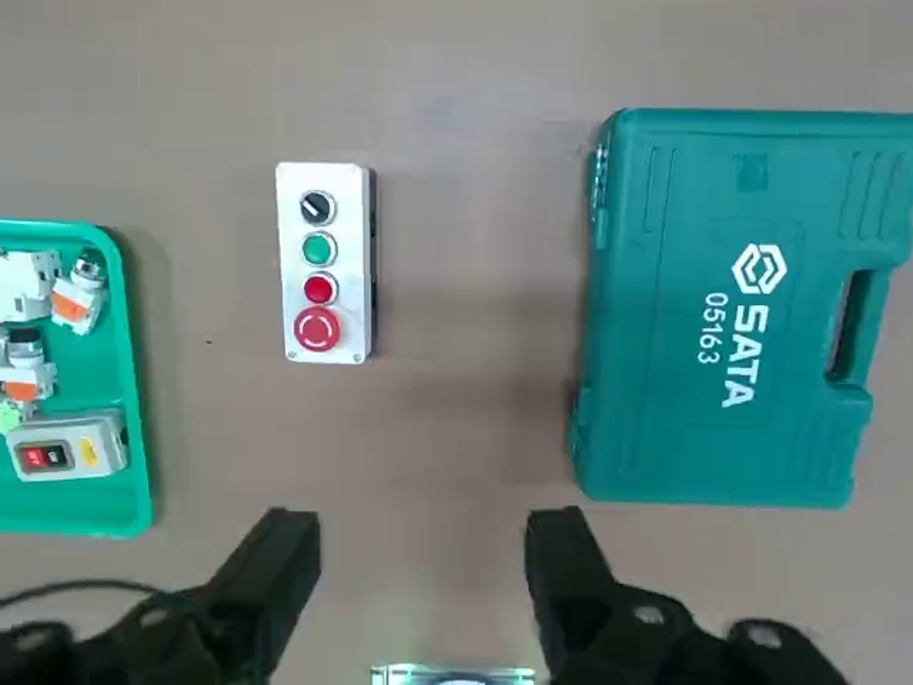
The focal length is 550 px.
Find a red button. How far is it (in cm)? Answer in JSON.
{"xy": [315, 324], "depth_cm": 47.2}
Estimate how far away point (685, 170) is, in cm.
43.4
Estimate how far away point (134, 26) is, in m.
0.482
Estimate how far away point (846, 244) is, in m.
0.446
